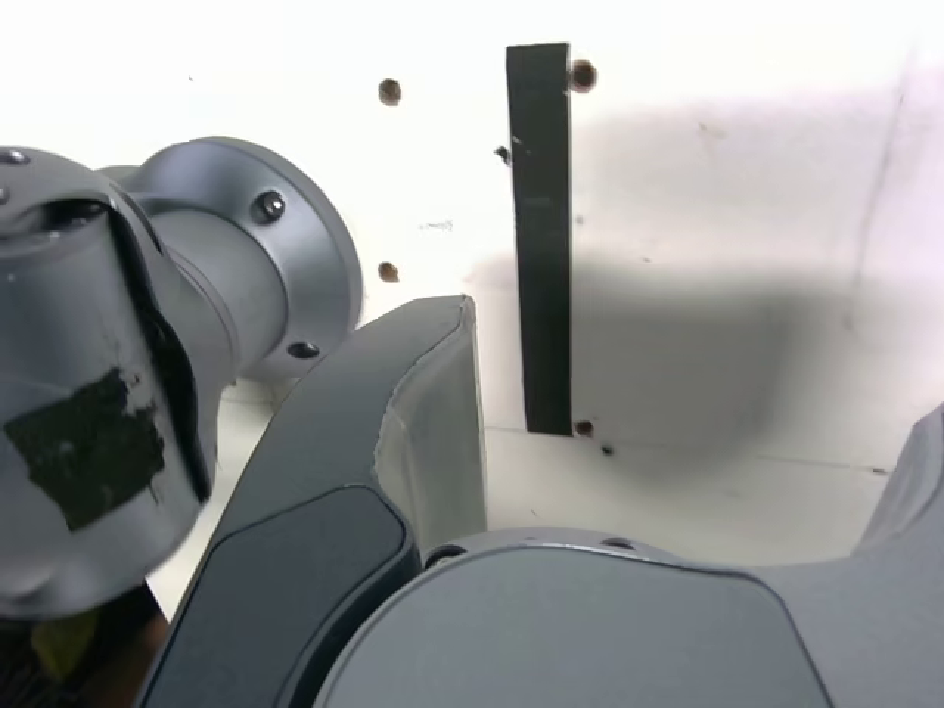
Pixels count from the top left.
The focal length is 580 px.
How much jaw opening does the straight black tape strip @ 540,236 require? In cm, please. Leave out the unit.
2.0
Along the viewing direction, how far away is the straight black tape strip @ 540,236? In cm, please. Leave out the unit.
20.7
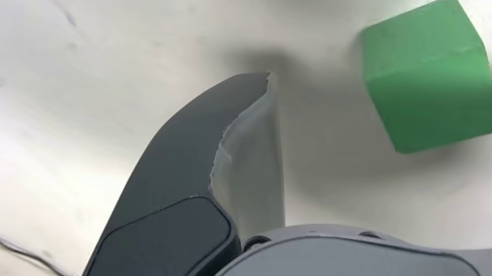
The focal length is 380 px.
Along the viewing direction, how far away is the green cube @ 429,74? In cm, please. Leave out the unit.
12.6
